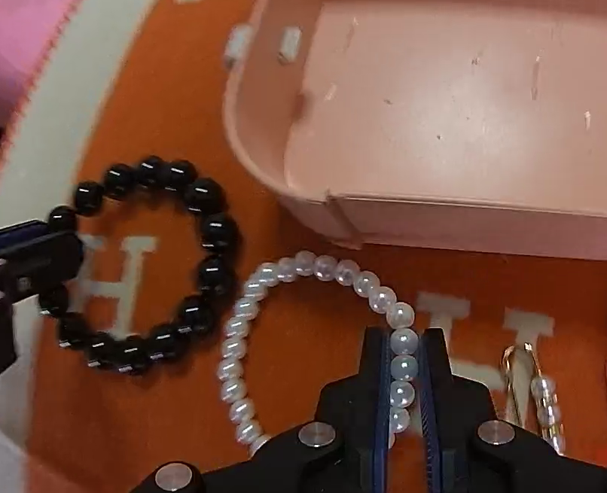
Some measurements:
Can you tell how far the empty pink box at pixel (531, 107) is from the camera? Roughly is fine.

It's 173 mm away.

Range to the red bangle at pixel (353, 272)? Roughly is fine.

I don't see a red bangle.

Where in the image do you see the gold clip, and how far from the camera (in mm)?

(523, 370), 152 mm

